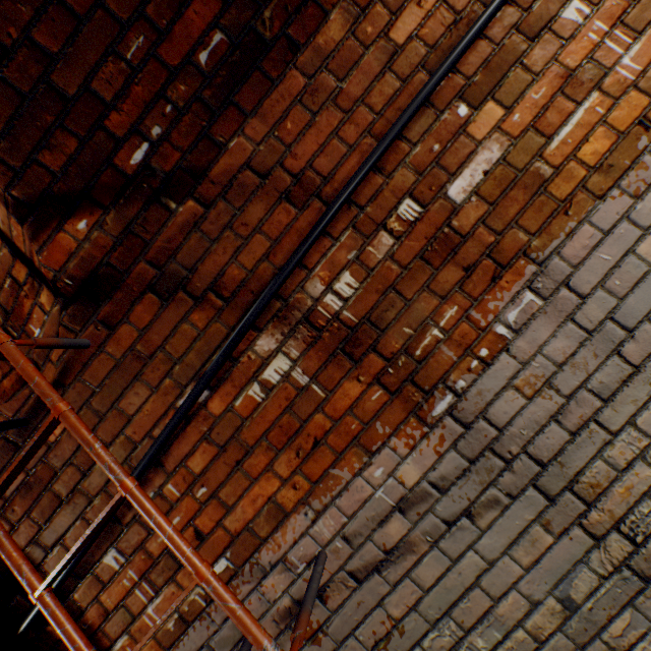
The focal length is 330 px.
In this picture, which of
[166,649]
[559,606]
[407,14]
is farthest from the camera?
[166,649]

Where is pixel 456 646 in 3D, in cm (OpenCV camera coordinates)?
(47, 116, 117)

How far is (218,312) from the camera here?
1.32 m

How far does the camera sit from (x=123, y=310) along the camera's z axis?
4.31ft

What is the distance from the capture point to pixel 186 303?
4.34ft

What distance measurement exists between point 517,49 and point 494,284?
881mm

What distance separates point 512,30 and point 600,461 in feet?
5.24

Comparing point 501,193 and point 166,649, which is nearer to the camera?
point 501,193

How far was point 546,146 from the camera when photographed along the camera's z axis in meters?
1.20

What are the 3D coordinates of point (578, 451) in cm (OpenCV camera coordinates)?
(89, 44, 114)

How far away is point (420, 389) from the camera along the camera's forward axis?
4.06ft

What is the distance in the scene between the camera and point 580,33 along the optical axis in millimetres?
1194

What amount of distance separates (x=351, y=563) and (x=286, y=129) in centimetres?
169

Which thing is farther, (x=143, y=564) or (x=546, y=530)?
(x=143, y=564)

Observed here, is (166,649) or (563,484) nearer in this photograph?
(563,484)

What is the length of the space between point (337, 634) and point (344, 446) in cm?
71

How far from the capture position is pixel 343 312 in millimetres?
1284

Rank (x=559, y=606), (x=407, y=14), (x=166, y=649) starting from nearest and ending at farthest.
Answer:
(x=559, y=606)
(x=407, y=14)
(x=166, y=649)

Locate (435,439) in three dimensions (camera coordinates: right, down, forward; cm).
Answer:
(41, 43, 122)

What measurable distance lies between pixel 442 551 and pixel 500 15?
200 cm

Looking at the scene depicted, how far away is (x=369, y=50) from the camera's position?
4.06ft

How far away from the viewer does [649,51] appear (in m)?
1.16

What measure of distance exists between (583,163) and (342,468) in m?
1.44
